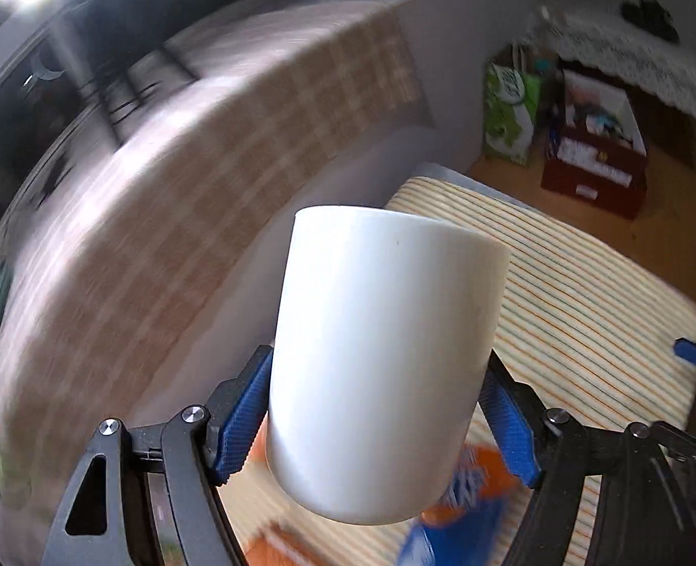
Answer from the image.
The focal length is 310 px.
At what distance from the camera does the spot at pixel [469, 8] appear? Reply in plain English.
Measured from the camera, the spot at pixel [469, 8] is 319 millimetres away.
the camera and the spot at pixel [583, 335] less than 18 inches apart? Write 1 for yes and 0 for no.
1
